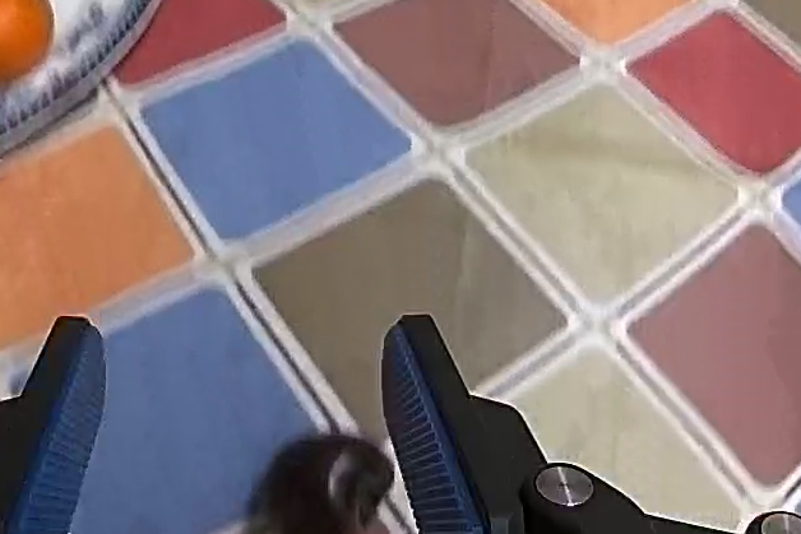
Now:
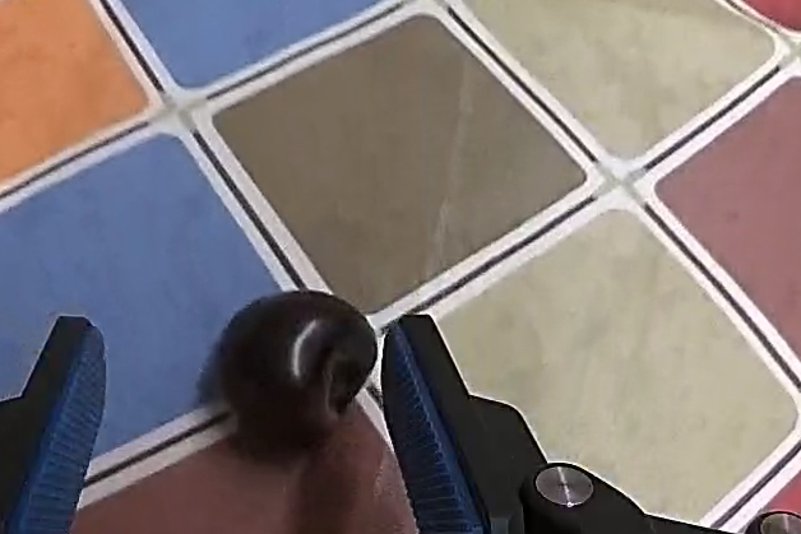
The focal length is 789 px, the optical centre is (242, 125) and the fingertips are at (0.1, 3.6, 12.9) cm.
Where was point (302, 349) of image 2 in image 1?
[336, 480]
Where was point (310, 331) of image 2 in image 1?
[342, 465]
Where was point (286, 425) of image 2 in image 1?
out of view
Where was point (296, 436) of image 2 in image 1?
out of view
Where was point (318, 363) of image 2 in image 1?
[348, 491]
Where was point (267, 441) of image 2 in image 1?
out of view
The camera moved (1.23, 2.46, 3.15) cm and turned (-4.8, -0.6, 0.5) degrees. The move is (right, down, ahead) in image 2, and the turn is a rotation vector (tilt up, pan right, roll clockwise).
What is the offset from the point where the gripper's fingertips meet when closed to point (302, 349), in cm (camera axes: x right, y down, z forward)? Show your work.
Same point in image 1: (336, 480)
Lens distortion: too large to triangulate
Estimated depth: about 13.2 cm
Right of the camera: about 1.0 cm
Down from the camera: about 3.9 cm
From the fingertips = (right, down, depth) - fingertips = (1.0, 3.9, 13.2) - (0.1, 3.6, 12.9) = (0.9, 0.3, 0.3) cm
Is that point where the fingertips would close? yes
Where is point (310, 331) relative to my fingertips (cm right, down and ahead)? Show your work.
Same point in image 1: (342, 465)
Lens distortion: too large to triangulate
Estimated depth: about 13.3 cm
Right of the camera = (x - centre x) * depth / focal length = (310 - 242) * 13.3 / 789 = 1.1 cm
Down from the camera = (y - centre y) * depth / focal length = (331 - 125) * 13.3 / 789 = 3.5 cm
From the fingertips = (right, down, depth) - fingertips = (1.1, 3.5, 13.3) - (0.1, 3.6, 12.9) = (1.0, -0.1, 0.4) cm
Is that point where the fingertips would close? yes
